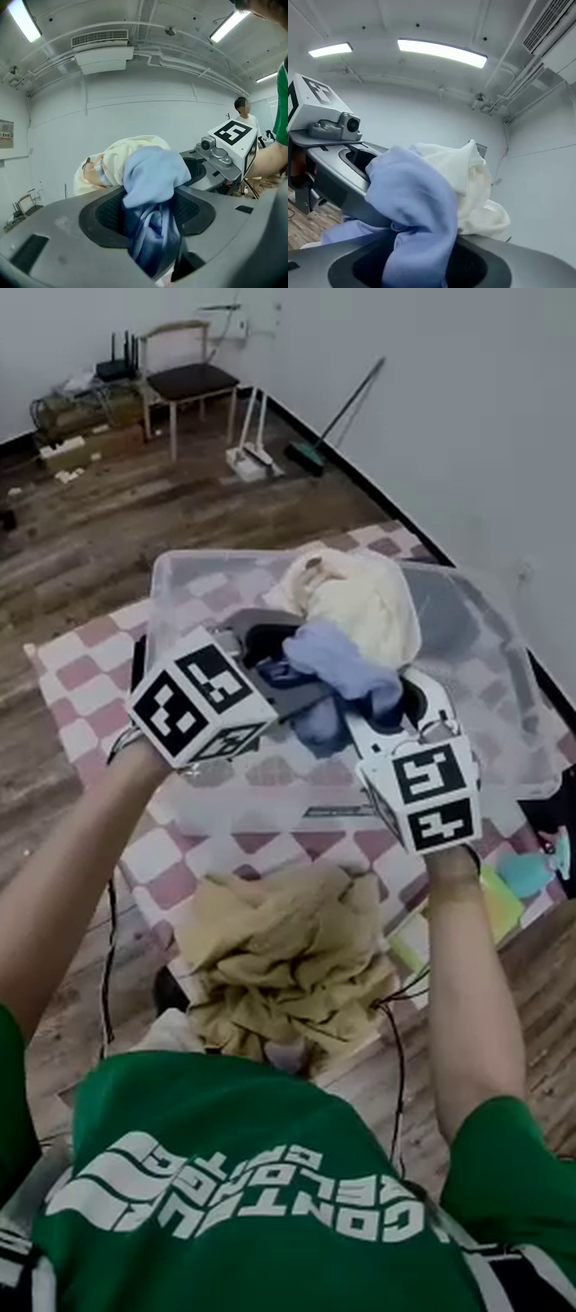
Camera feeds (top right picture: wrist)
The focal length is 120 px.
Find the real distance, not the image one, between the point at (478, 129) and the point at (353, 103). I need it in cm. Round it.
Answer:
325 centimetres
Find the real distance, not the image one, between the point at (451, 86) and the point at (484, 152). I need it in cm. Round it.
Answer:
157 centimetres
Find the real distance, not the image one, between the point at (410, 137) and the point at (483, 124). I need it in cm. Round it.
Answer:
170 centimetres
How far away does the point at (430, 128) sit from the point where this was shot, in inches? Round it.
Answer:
The camera is 110 inches from the point at (430, 128).
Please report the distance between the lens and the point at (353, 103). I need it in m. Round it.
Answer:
Somewhere near 2.98 metres.
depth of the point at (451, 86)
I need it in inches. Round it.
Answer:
It's 100 inches away.
